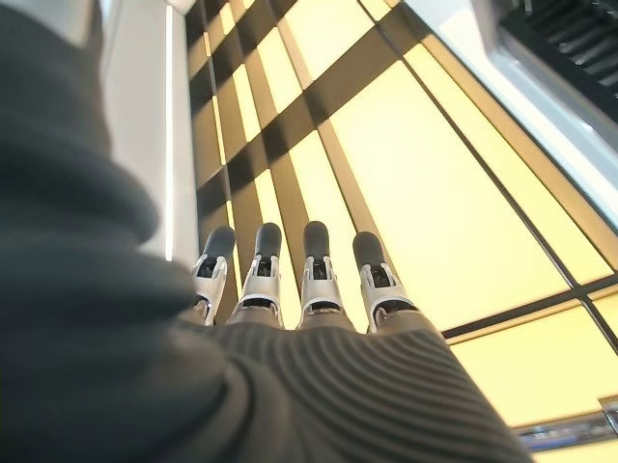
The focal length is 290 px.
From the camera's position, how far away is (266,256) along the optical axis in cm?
12.3

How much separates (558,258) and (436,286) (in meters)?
0.147

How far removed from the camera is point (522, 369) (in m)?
0.349

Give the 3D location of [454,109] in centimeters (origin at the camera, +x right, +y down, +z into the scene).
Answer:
(29.7, -21.3, 49.6)

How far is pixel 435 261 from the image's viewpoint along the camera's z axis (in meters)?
0.449

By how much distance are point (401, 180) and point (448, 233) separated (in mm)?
134

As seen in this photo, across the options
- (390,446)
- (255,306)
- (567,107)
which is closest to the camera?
(390,446)

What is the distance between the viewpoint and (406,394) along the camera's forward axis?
0.166 feet

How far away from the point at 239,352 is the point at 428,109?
1.979 feet

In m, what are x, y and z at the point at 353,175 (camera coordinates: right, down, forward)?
(0.149, -0.121, 0.604)

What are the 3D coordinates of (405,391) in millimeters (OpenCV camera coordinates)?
(22, 29, 51)

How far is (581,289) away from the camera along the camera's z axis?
322 mm

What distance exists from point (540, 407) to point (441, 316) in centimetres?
14.4

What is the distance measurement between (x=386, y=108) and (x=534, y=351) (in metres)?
0.488

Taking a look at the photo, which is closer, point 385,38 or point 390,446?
point 390,446

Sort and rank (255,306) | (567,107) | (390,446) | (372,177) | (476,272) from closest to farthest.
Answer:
(390,446) < (255,306) < (567,107) < (476,272) < (372,177)

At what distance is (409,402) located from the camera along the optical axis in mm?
49

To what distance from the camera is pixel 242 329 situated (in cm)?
6.9

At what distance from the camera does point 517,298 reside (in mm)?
370

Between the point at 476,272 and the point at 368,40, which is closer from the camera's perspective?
the point at 476,272

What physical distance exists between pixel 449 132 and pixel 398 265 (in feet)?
0.806

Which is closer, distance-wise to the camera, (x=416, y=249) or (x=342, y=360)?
(x=342, y=360)

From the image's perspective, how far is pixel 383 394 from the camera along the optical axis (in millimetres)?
51
